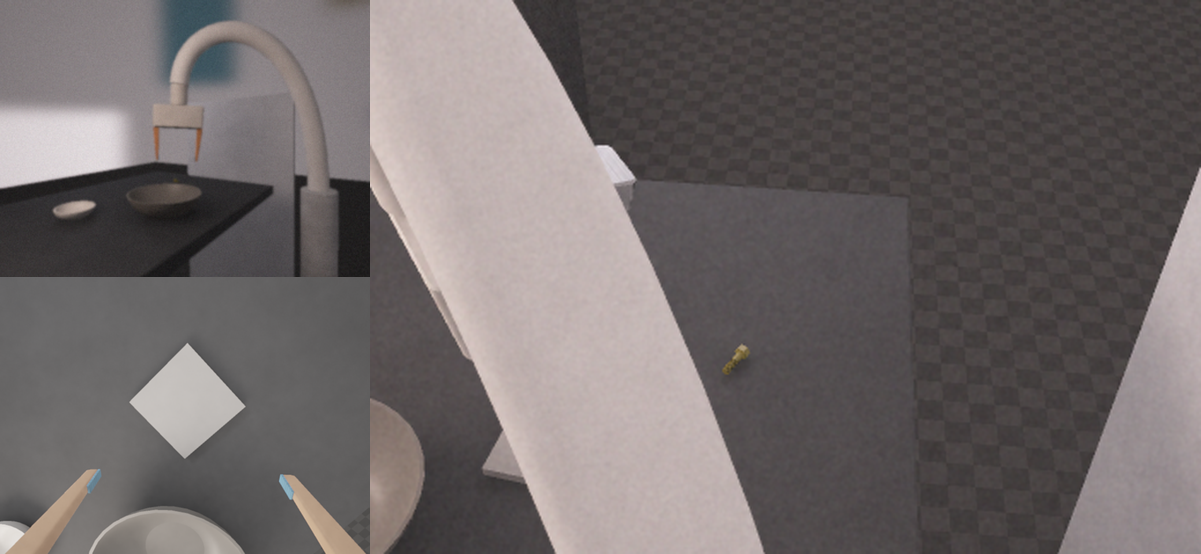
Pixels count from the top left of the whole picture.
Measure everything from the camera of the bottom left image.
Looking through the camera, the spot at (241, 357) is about 8 inches away.
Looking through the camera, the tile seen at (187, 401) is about 8 inches away.
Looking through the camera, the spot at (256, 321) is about 8 inches away.
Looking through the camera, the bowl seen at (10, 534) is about 11 inches away.
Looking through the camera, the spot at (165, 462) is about 9 inches away.
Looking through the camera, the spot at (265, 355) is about 8 inches away.
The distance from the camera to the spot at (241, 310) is 8 inches.
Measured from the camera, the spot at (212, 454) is 9 inches away.
